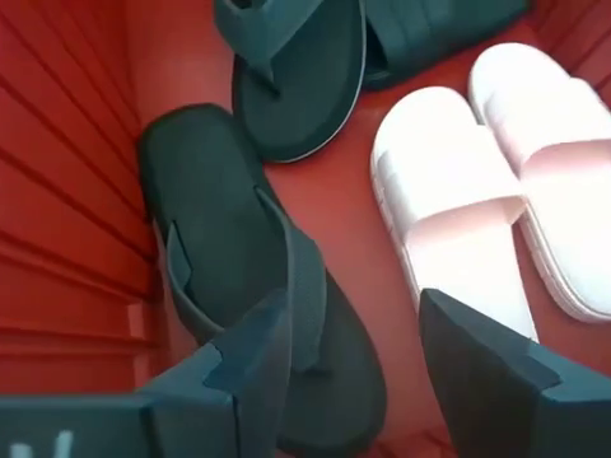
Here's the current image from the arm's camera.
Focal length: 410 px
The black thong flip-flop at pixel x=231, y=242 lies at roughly 30 centimeters from the camera.
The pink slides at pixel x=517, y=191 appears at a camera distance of 29 centimeters.
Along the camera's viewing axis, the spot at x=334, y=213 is 35 centimeters out.
